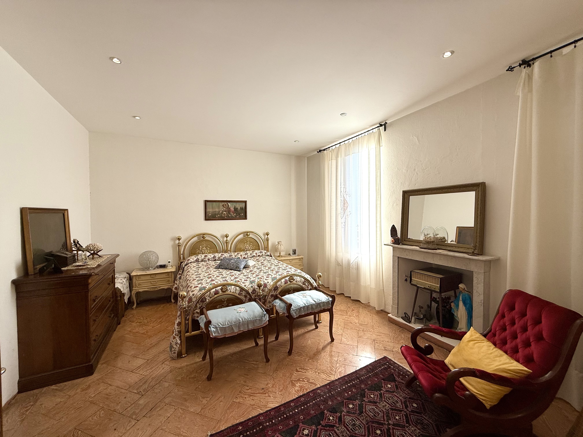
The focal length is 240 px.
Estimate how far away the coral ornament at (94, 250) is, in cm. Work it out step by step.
Edges: (83, 248), (103, 248)
Real size across the line of sight ≈ 23.8 cm
Size in pixels = 103 - 83 = 20 px
Depth = focal length · real size / size in pixels = 240 · 23.8 / 20 = 285.6 cm
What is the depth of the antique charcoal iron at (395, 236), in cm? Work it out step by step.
Edges: (393, 224), (395, 244)
Real size across the line of sight ≈ 27.7 cm
Size in pixels = √((395 - 393)² + (244 - 224)²) = 20 px
Depth = focal length · real size / size in pixels = 240 · 27.7 / 20 = 332.4 cm
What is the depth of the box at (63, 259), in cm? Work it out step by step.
Edges: (51, 256), (75, 256)
Real size across the line of sight ≈ 26.3 cm
Size in pixels = 75 - 51 = 24 px
Depth = focal length · real size / size in pixels = 240 · 26.3 / 24 = 263.0 cm
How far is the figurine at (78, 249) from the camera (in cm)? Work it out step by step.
Edges: (72, 240), (78, 258)
Real size across the line of sight ≈ 23.3 cm
Size in pixels = √((78 - 72)² + (258 - 240)²) = 19 px
Depth = focal length · real size / size in pixels = 240 · 23.3 / 19 = 294.3 cm
